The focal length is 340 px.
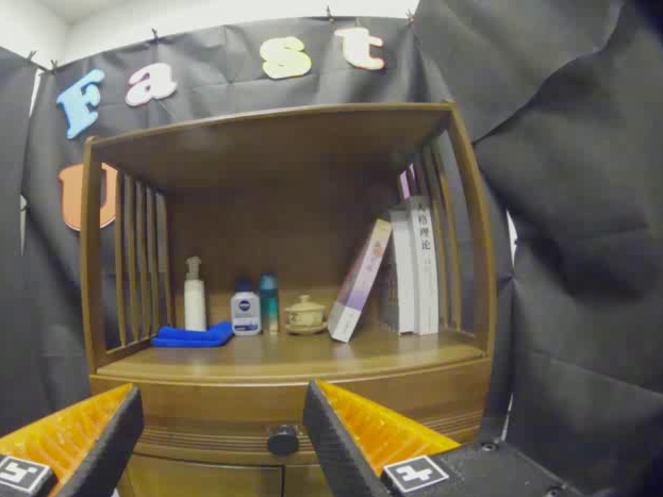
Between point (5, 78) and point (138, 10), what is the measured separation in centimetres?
124.7

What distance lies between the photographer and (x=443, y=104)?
1.586ft

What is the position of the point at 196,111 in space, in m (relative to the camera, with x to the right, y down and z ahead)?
(-0.512, -0.653, 1.216)

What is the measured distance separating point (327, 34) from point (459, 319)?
1502mm

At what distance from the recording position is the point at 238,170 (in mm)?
645

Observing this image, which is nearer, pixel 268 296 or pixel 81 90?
pixel 268 296

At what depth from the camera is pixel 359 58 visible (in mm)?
1290

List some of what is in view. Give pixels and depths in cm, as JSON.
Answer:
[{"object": "drawer", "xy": [197, 423], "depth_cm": 36.6}, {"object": "worktop", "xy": [282, 355], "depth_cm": 51.1}]

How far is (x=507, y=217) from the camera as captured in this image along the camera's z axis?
44.87 inches

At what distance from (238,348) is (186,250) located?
32.2cm

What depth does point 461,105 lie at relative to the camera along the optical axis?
116.5 centimetres

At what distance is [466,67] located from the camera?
108.7cm

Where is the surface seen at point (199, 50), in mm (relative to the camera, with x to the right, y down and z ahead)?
(-530, -1079, 1263)

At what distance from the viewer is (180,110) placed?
1207 mm

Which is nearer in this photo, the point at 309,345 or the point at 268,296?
the point at 309,345

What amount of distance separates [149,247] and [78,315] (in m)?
0.653

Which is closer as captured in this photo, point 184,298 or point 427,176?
point 427,176

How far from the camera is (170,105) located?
3.949 feet
